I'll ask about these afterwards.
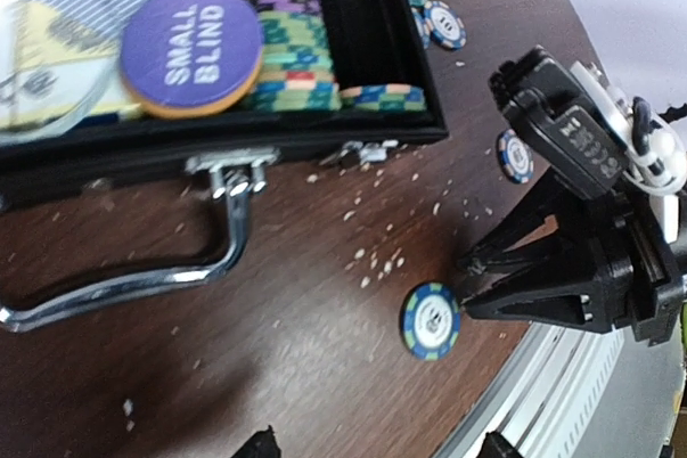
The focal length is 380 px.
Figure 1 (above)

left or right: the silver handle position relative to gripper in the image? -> Left
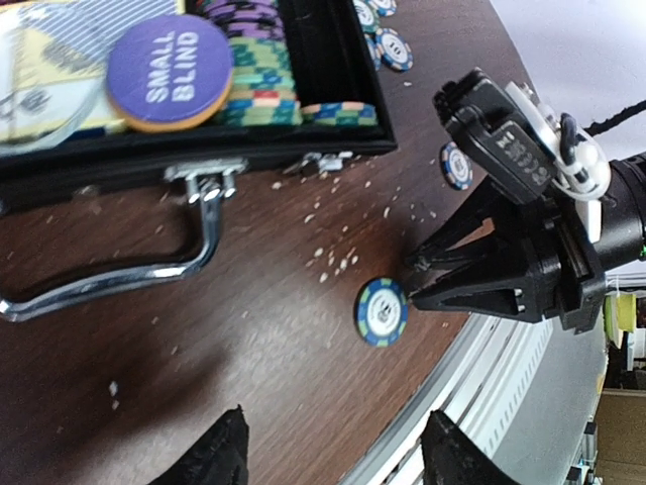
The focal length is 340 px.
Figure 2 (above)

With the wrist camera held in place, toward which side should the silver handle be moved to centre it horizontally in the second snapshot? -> Right
